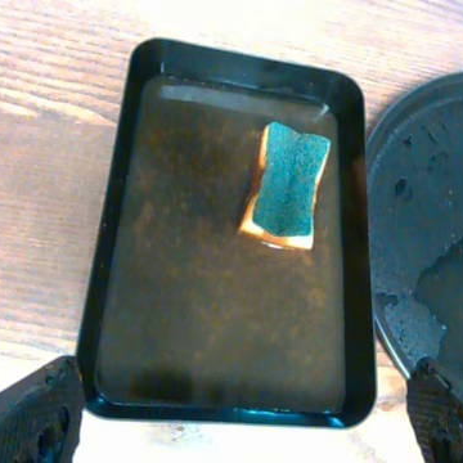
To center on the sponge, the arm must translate right.
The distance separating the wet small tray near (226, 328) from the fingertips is 0.203 m.
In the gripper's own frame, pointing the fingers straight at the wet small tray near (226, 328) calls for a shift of 0.013 m left and 0.119 m down.
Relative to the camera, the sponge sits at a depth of 0.307 m.
